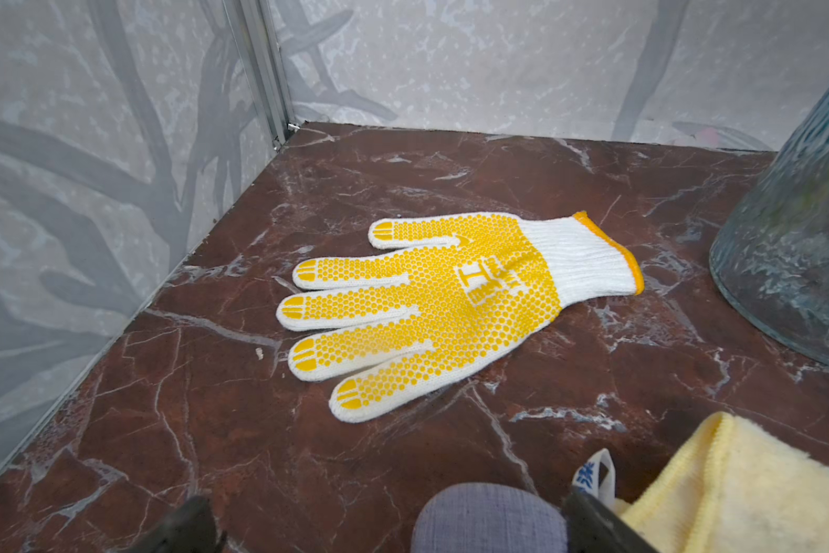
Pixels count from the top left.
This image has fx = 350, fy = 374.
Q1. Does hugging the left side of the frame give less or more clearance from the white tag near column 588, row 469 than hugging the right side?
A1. More

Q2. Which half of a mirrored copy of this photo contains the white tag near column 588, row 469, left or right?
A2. Left

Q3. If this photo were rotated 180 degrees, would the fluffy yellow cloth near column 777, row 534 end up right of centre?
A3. No

